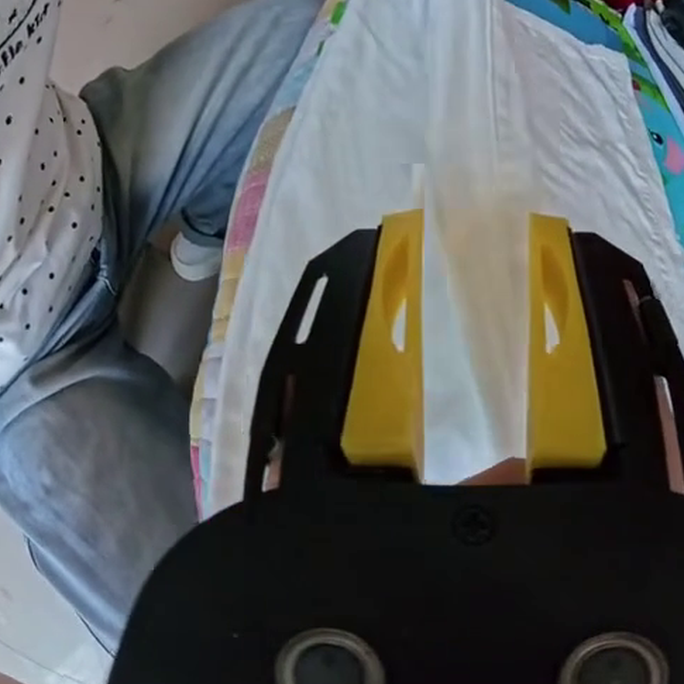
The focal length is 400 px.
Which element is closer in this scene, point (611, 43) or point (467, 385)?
point (467, 385)

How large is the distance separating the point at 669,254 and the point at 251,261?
530 millimetres

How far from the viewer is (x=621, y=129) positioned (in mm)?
444

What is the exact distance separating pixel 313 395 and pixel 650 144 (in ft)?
2.43

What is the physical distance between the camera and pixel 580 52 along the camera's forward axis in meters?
0.47

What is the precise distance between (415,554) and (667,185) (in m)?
0.71

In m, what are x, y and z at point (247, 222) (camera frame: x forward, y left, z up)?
(0.403, 0.101, 0.116)

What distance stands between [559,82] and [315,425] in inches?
24.86

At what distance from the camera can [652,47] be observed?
515 mm

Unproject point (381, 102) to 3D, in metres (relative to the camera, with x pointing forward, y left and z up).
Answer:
(0.367, -0.030, 0.248)

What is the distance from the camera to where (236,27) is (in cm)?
52.0

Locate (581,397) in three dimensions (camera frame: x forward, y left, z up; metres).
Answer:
(0.064, -0.042, -0.012)

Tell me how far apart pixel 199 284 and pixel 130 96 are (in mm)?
514

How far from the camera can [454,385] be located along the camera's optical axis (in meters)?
0.32

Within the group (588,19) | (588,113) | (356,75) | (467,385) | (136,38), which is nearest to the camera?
(467,385)

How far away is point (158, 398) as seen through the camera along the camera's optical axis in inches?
24.17

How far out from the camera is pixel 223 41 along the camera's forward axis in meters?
0.52

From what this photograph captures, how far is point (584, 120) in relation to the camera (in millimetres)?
433

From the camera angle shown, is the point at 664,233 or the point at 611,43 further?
the point at 611,43

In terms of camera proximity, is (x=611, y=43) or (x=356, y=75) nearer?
(x=356, y=75)

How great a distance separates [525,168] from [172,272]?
0.87 m

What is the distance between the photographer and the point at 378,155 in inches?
13.86

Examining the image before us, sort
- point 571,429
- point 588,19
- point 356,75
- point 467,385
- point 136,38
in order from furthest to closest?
1. point 136,38
2. point 588,19
3. point 356,75
4. point 467,385
5. point 571,429
